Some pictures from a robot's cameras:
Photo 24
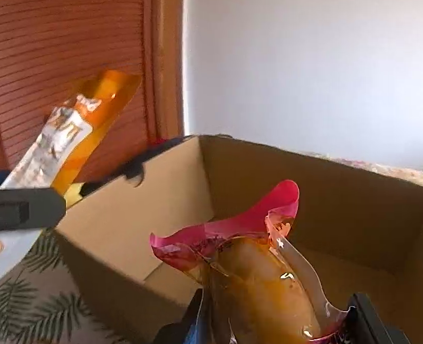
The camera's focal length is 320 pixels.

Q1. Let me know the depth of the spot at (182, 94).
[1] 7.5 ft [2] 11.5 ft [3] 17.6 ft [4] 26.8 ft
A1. [1] 7.5 ft

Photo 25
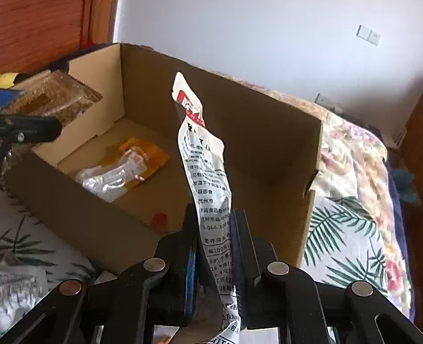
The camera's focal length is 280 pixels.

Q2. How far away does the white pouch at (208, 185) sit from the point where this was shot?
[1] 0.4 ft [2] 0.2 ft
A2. [1] 0.4 ft

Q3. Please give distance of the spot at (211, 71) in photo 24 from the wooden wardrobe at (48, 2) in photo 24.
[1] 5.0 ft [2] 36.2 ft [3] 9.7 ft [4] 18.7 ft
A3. [1] 5.0 ft

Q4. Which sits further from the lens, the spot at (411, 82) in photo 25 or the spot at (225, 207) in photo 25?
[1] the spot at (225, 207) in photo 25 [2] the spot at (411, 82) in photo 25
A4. [2] the spot at (411, 82) in photo 25

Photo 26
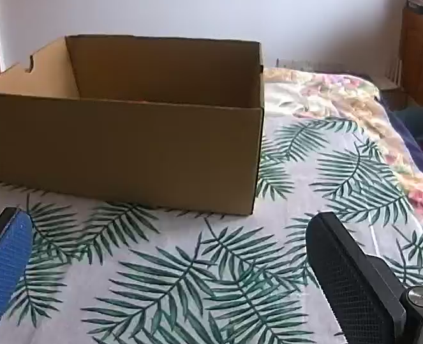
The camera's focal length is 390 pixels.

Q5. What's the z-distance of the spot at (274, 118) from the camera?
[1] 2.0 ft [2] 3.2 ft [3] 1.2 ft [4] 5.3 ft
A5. [1] 2.0 ft

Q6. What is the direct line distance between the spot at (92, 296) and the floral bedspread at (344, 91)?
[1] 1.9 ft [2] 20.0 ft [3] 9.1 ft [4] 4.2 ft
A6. [4] 4.2 ft

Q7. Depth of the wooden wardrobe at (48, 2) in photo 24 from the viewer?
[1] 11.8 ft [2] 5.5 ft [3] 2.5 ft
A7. [3] 2.5 ft

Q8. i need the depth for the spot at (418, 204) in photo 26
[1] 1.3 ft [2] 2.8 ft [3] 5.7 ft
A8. [2] 2.8 ft

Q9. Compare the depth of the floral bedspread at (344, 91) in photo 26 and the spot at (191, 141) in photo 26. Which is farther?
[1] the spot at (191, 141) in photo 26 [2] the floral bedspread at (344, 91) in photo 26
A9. [2] the floral bedspread at (344, 91) in photo 26

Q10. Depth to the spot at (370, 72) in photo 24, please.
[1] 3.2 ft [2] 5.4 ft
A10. [2] 5.4 ft

